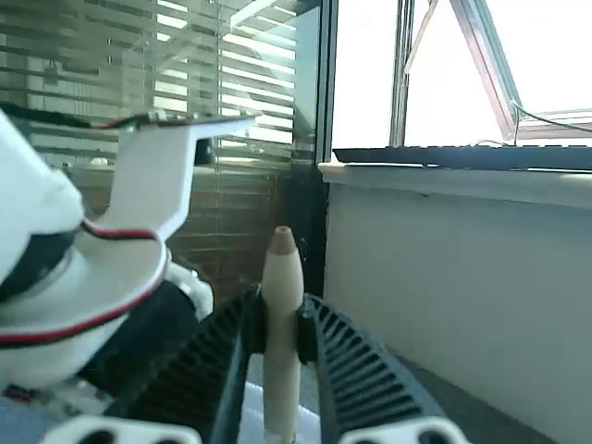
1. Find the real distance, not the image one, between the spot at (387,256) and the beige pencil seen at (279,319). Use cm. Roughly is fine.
52 cm
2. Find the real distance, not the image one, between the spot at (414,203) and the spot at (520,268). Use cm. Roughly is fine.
17 cm
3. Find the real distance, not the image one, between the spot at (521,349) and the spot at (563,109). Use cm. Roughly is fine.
55 cm
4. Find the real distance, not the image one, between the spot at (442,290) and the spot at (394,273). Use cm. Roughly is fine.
9 cm
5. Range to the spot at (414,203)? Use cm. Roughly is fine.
57 cm
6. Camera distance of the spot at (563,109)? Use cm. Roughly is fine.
79 cm
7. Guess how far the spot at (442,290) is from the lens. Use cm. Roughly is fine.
54 cm
